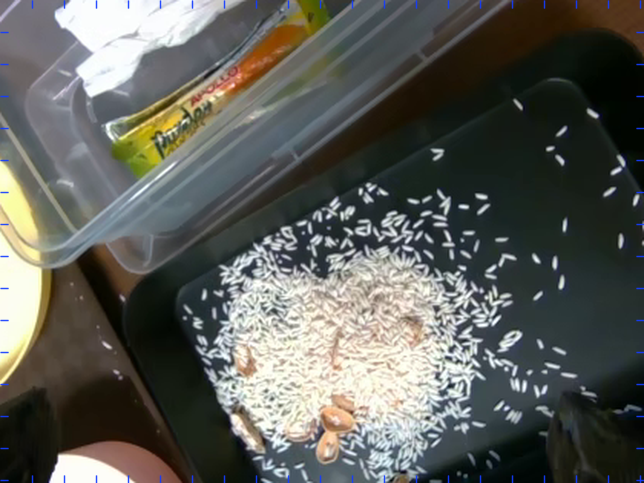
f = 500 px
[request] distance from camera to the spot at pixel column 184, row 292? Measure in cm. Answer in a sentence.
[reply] The z-distance from the camera to the spot at pixel column 184, row 292 is 28.9 centimeters.
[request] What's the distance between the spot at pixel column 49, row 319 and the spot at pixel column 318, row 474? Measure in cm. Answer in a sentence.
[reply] The distance of the spot at pixel column 49, row 319 from the spot at pixel column 318, row 474 is about 19.2 centimeters.
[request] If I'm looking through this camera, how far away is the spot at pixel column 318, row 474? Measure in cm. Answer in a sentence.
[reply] Along the camera's viewing axis, the spot at pixel column 318, row 474 is 27.7 centimeters out.
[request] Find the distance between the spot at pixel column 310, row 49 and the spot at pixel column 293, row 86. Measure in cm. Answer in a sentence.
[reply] Taking depth into account, the spot at pixel column 310, row 49 and the spot at pixel column 293, row 86 are 1.7 centimeters apart.
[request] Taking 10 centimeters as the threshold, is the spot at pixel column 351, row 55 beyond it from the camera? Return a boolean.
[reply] True
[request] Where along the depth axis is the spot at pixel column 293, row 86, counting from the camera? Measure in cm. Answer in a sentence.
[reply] From where the picture was taken, the spot at pixel column 293, row 86 is about 18.6 centimeters away.
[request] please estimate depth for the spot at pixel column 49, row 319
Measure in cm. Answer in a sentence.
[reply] The photo places the spot at pixel column 49, row 319 at a depth of 30.6 centimeters.
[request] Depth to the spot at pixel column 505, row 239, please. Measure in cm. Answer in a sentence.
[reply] From the viewpoint of this photo, the spot at pixel column 505, row 239 is 25.6 centimeters away.
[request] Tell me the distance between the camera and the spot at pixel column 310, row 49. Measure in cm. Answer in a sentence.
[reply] The photo places the spot at pixel column 310, row 49 at a depth of 17.3 centimeters.
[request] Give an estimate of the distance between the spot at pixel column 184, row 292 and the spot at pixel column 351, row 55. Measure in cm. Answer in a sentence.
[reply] Measured point to point, the spot at pixel column 184, row 292 and the spot at pixel column 351, row 55 are 16.4 centimeters apart.
